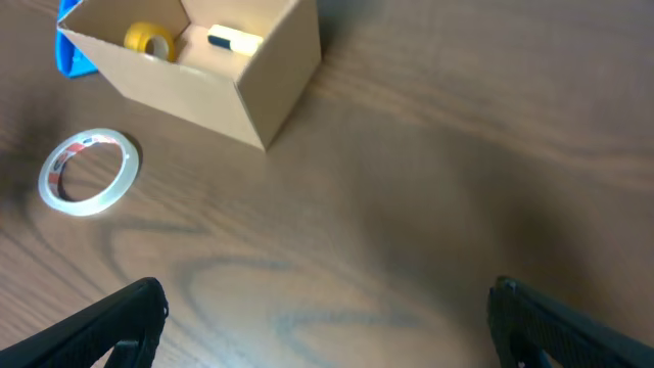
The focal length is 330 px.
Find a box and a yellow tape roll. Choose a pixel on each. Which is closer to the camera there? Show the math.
Box: pixel (230, 91), depth ≈ 25.7 cm
Yellow tape roll: pixel (148, 39), depth ≈ 35.6 cm
Depths: 25.7 < 35.6
Closer to the camera: box
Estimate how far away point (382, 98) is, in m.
0.35
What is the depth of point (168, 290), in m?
0.28
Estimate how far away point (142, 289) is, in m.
0.09
